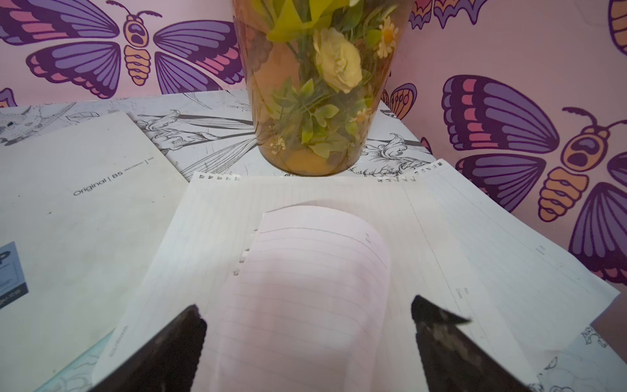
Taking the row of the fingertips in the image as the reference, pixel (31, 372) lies below it.
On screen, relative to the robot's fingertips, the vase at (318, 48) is higher.
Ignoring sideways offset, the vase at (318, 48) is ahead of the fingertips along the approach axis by 12.8 cm.
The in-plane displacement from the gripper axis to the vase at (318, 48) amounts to 0.6 cm right and 10.4 cm up.
